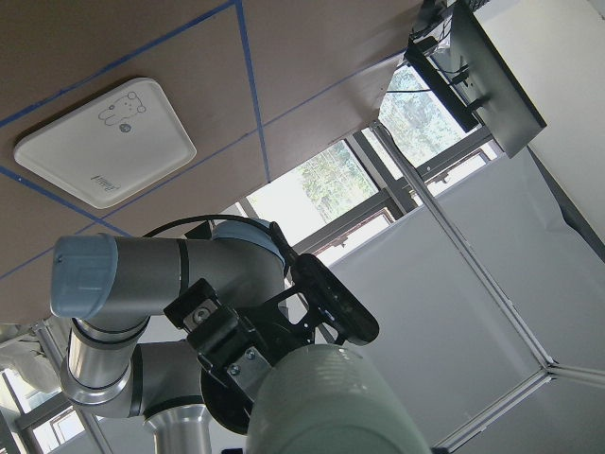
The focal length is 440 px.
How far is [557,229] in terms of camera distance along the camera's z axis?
8.480 feet

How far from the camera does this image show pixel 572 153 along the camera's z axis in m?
2.391

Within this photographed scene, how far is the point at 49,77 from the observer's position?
1.717 ft

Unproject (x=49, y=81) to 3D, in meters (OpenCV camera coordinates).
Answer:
(-0.306, -0.178, 0.529)

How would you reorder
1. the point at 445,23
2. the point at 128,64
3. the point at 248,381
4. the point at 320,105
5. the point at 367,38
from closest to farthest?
the point at 248,381, the point at 128,64, the point at 367,38, the point at 320,105, the point at 445,23

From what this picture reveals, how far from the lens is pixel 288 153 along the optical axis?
1.209 meters

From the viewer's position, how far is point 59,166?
0.682 m

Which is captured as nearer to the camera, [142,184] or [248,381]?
[248,381]

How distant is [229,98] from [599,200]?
239.9 centimetres

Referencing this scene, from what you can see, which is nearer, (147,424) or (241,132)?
(147,424)

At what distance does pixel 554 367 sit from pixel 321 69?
103.9cm

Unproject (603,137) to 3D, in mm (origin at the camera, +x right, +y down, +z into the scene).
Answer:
(1455, -441, 2111)

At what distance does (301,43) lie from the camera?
765 millimetres

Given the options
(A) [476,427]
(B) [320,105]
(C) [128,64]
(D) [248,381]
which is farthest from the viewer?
(A) [476,427]

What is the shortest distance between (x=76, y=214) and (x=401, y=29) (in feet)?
2.504

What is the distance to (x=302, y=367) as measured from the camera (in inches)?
9.01

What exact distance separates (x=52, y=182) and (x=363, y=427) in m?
0.692

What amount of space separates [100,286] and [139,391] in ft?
0.957

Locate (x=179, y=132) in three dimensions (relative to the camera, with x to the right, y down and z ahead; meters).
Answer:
(-0.222, -0.173, 0.792)

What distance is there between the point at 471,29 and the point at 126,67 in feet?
2.349

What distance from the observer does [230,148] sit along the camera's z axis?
0.972m

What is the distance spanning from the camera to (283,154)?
3.914 feet

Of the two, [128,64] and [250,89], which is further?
[250,89]
